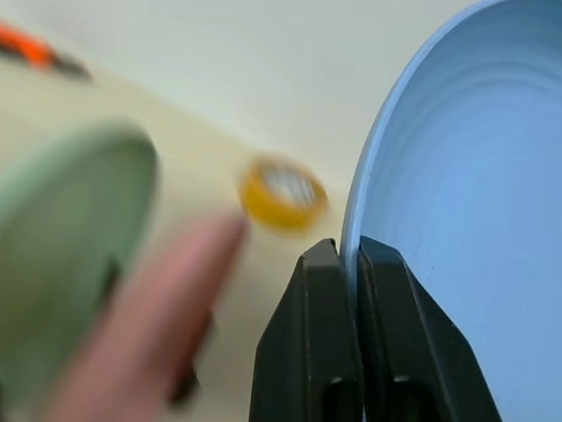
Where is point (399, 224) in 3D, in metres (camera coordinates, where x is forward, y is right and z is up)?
(0.125, 0.033, -0.004)

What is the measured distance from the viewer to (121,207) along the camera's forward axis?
1.001ft

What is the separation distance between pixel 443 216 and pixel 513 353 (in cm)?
4.9

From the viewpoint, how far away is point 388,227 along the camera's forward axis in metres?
0.122

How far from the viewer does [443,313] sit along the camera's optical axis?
0.073 m

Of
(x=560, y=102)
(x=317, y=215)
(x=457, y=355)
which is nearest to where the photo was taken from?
(x=457, y=355)

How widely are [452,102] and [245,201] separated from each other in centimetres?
43.6

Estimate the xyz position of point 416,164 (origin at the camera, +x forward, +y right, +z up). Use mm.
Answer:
(131, 40, 14)

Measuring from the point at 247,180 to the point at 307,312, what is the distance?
49.4 cm

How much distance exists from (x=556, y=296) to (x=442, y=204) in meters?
0.056

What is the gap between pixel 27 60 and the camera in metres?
0.619

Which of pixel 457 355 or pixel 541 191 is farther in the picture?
pixel 541 191

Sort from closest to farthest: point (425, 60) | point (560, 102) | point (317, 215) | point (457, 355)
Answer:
point (457, 355), point (425, 60), point (560, 102), point (317, 215)

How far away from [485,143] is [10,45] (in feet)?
2.209

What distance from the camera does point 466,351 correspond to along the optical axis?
6.7cm

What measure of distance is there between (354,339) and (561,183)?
0.130 m

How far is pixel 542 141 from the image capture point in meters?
0.155

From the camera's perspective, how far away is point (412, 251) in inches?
4.97

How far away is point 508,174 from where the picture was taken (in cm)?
14.7

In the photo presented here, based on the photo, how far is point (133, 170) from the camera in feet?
0.960

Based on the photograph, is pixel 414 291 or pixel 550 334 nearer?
pixel 414 291

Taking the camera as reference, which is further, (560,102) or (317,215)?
(317,215)

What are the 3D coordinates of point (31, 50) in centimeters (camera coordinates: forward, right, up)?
(62.9, -34.3, 22.1)
